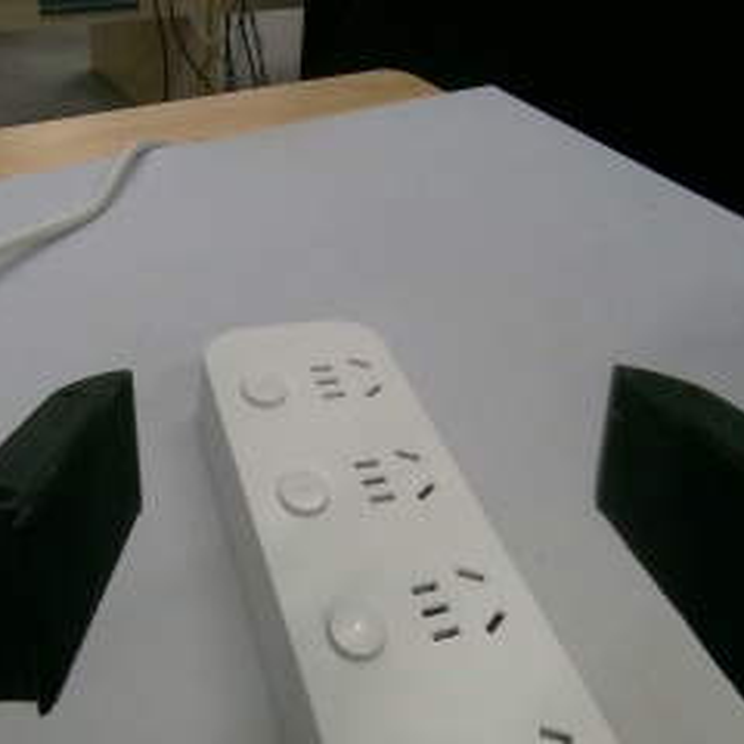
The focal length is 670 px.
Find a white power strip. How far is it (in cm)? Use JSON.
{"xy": [413, 655], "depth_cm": 15.8}
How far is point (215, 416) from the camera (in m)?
0.212
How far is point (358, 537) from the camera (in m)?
0.180
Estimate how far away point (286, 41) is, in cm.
153.0
